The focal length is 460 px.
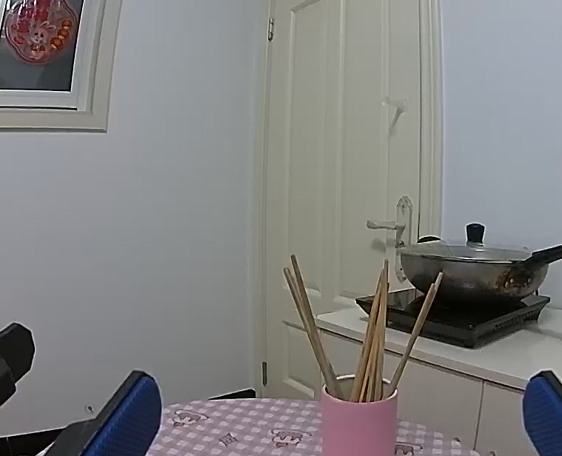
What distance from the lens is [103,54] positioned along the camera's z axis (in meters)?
1.632

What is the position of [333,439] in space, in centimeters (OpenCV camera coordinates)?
(5.0, 21.8, 43.6)

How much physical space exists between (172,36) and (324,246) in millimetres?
1088

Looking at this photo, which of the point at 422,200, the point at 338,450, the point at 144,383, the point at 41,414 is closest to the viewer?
the point at 144,383

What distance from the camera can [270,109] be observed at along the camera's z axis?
76.20 inches

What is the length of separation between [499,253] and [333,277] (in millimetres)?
752

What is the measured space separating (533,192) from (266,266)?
1.212 meters

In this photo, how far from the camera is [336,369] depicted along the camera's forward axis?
34.04 inches

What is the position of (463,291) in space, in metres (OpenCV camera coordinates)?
(0.330, 0.114, 0.781)

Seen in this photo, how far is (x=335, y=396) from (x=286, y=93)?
154.7cm

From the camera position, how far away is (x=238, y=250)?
6.669 feet

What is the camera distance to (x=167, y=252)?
1.849m

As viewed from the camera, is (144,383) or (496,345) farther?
(496,345)

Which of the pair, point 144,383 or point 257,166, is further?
point 257,166

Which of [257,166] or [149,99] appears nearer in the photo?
[149,99]

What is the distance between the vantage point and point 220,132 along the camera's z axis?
1949mm

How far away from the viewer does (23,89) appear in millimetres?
1547

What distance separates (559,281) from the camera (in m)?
0.936

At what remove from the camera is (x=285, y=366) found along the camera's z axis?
1889mm

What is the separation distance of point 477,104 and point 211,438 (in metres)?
1.034

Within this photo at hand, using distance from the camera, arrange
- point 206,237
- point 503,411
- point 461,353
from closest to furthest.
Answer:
point 503,411 → point 461,353 → point 206,237

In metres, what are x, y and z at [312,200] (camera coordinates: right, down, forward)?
(0.115, -0.101, 1.710)

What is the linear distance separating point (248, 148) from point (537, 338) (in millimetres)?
1549
